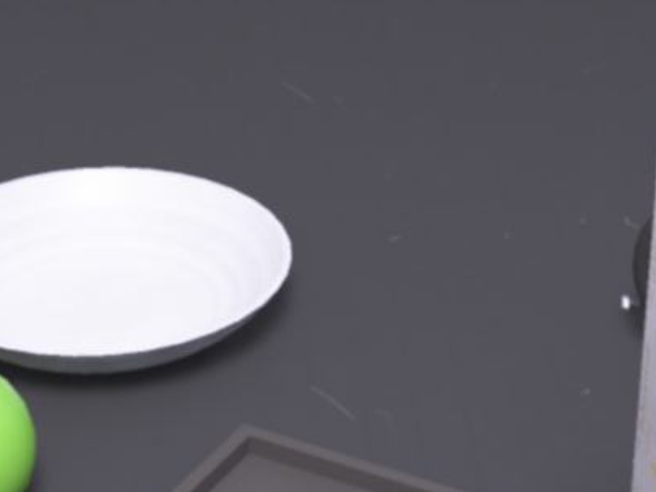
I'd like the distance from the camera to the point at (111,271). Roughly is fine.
roughly 113 centimetres
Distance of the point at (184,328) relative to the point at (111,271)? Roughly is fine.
roughly 7 centimetres
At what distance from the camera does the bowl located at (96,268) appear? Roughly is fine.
roughly 113 centimetres
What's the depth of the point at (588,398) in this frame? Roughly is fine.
roughly 103 centimetres
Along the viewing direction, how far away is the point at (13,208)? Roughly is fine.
roughly 114 centimetres
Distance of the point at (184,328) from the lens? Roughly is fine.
roughly 108 centimetres
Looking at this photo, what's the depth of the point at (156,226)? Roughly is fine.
roughly 114 centimetres
